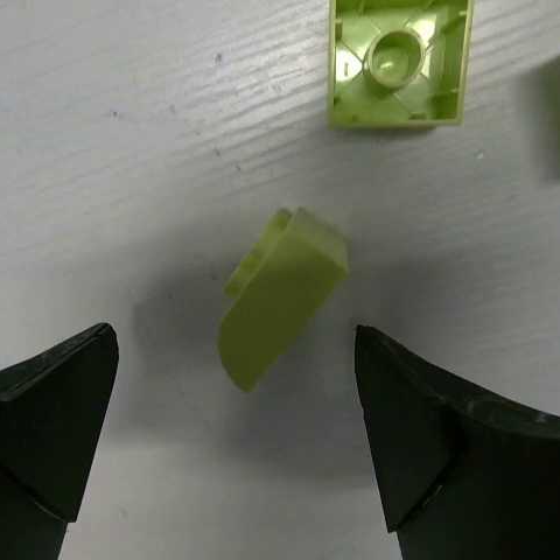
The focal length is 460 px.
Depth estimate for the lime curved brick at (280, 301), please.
12.0 cm.

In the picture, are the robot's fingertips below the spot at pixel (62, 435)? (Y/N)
N.

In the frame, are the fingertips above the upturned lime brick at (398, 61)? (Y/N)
N.

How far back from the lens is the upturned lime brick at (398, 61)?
11.6 cm or so.

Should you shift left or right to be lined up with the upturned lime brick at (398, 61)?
I'm going with right.

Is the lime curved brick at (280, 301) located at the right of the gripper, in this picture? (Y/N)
Y

